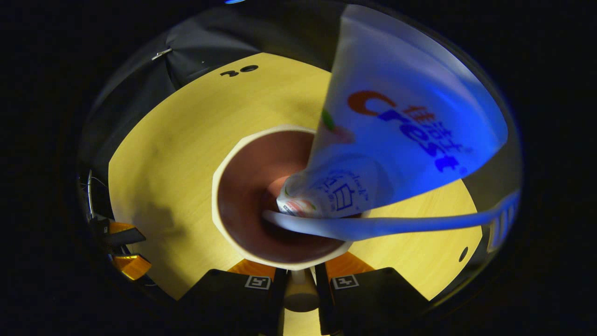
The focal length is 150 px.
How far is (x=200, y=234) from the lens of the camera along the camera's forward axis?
6.64 inches

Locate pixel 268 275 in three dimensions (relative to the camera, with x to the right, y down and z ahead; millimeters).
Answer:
(-20, 76, 74)

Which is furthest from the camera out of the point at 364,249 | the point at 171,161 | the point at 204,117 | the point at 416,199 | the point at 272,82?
the point at 272,82

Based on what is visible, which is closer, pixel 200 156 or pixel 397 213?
pixel 397 213

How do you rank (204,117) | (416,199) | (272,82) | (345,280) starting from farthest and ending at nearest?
(272,82), (204,117), (416,199), (345,280)

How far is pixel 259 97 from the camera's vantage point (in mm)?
269

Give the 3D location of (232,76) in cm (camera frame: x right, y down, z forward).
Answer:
(-19.4, -31.6, 32.0)

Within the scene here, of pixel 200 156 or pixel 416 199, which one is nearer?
pixel 416 199

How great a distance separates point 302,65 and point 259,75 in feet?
0.418

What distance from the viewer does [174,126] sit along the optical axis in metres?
0.248

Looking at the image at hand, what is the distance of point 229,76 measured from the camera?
12.68 inches

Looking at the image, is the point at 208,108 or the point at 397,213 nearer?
the point at 397,213

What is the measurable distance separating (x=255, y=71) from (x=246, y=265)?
1.544 feet

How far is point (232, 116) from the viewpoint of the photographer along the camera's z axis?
25.0cm

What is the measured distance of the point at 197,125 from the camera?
0.247 m

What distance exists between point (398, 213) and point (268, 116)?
0.907 ft

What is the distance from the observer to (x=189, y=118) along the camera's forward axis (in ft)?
0.837

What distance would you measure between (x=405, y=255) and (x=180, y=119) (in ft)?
1.765

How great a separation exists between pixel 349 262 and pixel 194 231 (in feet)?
0.699

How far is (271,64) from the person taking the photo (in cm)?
33.9

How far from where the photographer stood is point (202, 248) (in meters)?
0.160

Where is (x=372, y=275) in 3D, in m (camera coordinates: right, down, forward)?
(0.044, 0.069, 0.060)

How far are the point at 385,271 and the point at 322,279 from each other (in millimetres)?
39
